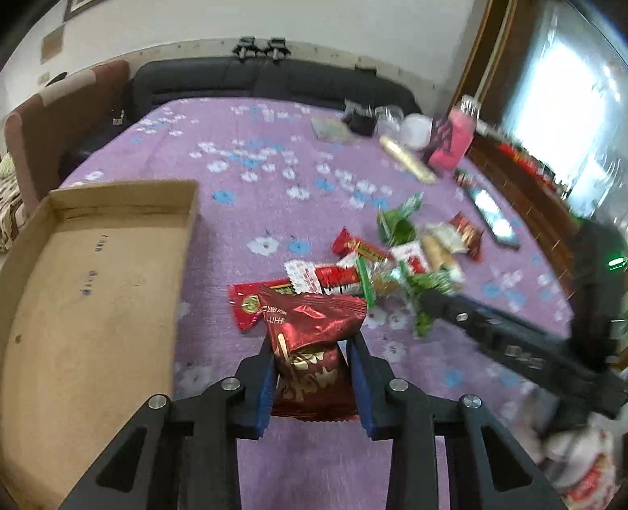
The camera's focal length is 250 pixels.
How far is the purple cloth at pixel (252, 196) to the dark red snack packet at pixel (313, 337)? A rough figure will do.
21 cm
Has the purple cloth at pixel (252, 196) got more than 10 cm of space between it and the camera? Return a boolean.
true
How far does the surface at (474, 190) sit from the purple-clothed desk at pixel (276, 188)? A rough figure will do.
40 cm
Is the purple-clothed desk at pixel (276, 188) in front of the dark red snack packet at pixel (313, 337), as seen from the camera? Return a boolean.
false
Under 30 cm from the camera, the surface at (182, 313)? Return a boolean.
true
